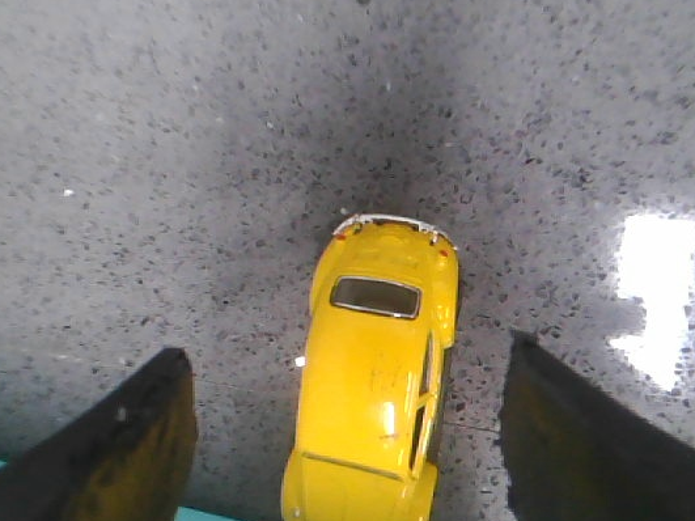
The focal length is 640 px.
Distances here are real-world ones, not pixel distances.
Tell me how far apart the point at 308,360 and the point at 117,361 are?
9.8cm

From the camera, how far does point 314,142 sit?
217 millimetres

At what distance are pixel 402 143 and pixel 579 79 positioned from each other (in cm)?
5.7

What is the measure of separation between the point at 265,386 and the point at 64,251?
9.2cm

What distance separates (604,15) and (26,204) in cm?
21.2

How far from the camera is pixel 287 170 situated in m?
0.220

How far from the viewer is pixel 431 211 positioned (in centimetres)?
20.9

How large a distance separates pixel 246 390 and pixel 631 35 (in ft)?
0.554

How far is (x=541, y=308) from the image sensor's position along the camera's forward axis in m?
0.204

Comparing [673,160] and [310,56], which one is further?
[310,56]

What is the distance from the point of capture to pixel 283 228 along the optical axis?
0.729 ft

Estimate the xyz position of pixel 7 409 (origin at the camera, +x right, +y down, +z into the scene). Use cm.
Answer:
(-13.2, 5.7, 25.3)

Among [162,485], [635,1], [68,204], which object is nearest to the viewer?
[162,485]

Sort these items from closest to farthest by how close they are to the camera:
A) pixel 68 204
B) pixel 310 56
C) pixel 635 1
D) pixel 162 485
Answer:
pixel 162 485
pixel 635 1
pixel 310 56
pixel 68 204

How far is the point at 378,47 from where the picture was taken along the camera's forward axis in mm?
210

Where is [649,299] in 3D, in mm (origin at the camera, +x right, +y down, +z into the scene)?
(91, 11, 196)

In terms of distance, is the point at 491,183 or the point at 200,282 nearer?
the point at 491,183

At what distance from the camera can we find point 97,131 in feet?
0.775

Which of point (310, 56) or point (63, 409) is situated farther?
point (63, 409)

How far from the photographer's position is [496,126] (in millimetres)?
203

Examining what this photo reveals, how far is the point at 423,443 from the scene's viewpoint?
17.6 cm

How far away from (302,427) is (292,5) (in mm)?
137

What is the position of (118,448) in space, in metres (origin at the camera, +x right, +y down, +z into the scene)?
(-0.029, 0.024, 0.082)
